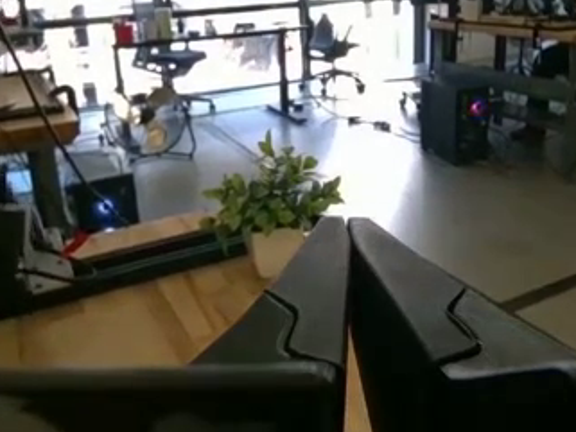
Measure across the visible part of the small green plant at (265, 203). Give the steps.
Actual size ~ 13.6 cm
Endpoints: (237, 232), (313, 158)
Apparent size = sqrt((313 - 237)**2 + (232 - 158)**2) = 106 px
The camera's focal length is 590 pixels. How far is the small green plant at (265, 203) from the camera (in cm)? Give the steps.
Distance from the camera = focal length * actual size / apparent size = 590 * 13.6 / 106 = 75.7 cm
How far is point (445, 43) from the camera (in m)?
4.088
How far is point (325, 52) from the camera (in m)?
5.208
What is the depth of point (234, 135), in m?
4.533
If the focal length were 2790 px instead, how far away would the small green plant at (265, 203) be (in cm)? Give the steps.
Distance from the camera = focal length * actual size / apparent size = 2790 * 13.6 / 106 = 358.0 cm
